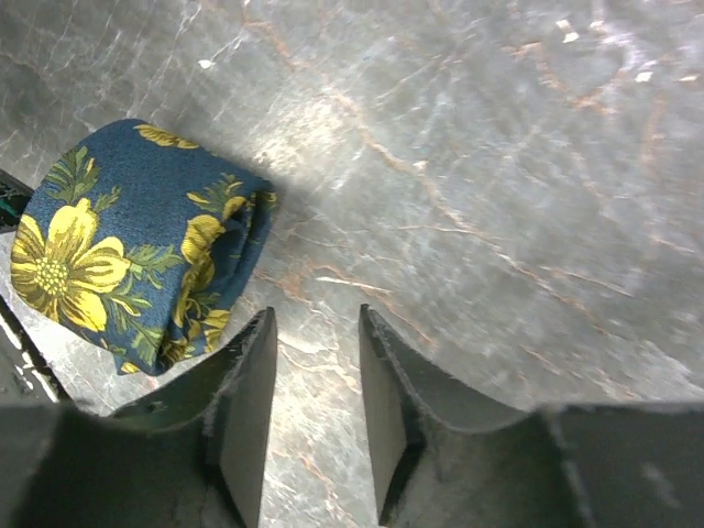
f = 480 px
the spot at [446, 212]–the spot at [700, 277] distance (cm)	10.2
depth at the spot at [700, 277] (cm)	19.6
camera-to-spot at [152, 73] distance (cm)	21.2
